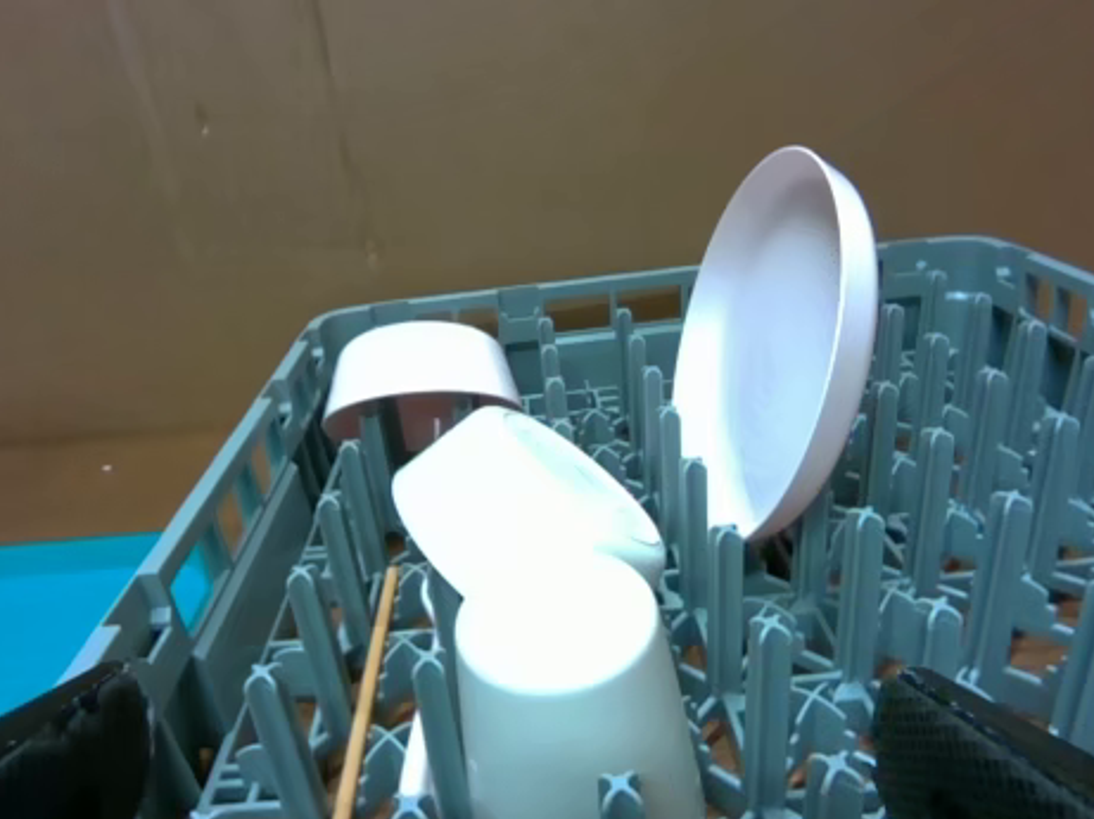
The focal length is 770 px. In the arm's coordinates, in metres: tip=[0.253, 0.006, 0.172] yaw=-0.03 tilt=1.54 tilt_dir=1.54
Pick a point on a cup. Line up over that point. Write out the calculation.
Cup: pixel (573, 715)
Going straight down, the gripper lands: below the picture
Gap right in the picture ≈ 0.006 m
Gap up in the picture ≈ 0.071 m
Picture right, in the arm's axes = (cos(yaw), sin(yaw)) = (cos(-0.03), sin(-0.03)) = (1.000, -0.030)
Picture up, in the arm's axes = (-sin(yaw), cos(yaw)) = (0.030, 1.000)
Move = gap right * picture right + gap up * picture up = 0.006 * (1.000, -0.030) + 0.071 * (0.030, 1.000) = (0.008, 0.071) m
Goal = tip + move = (0.253, 0.006) + (0.008, 0.071) = (0.261, 0.077) m
Length of the move = sqrt(0.008^2 + 0.071^2) = 0.071 m
Lined up already (within 0.02 m)? 0.071 >= 0.02, so no
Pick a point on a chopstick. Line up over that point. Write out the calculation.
Chopstick: pixel (392, 570)
Going straight down, the gripper lands: below the picture
Gap right in the picture ≈ -0.082 m
Gap up in the picture ≈ 0.255 m
Picture right, in the arm's axes = (cos(yaw), sin(yaw)) = (cos(-0.03), sin(-0.03)) = (1.000, -0.030)
Picture up, in the arm's axes = (-sin(yaw), cos(yaw)) = (0.030, 1.000)
Move = gap right * picture right + gap up * picture up = -0.082 * (1.000, -0.030) + 0.255 * (0.030, 1.000) = (-0.074, 0.257) m
Goal = tip + move = (0.253, 0.006) + (-0.074, 0.257) = (0.179, 0.263) m
Length of the move = sqrt((-0.074)^2 + 0.257^2) = 0.267 m
Lined up already (within 0.02 m)? 0.267 >= 0.02, so no
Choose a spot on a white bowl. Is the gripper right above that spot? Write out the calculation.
White bowl: pixel (418, 364)
Going straight down, the gripper lands: below the picture
Gap right in the picture ≈ -0.059 m
Gap up in the picture ≈ 0.314 m
Picture right, in the arm's axes = (cos(yaw), sin(yaw)) = (cos(-0.03), sin(-0.03)) = (1.000, -0.030)
Picture up, in the arm's axes = (-sin(yaw), cos(yaw)) = (0.030, 1.000)
Move = gap right * picture right + gap up * picture up = -0.059 * (1.000, -0.030) + 0.314 * (0.030, 1.000) = (-0.050, 0.316) m
Goal = tip + move = (0.253, 0.006) + (-0.050, 0.316) = (0.203, 0.322) m
Length of the move = sqrt((-0.050)^2 + 0.316^2) = 0.320 m
Lined up (within 0.02 m)? 0.320 >= 0.02, so no
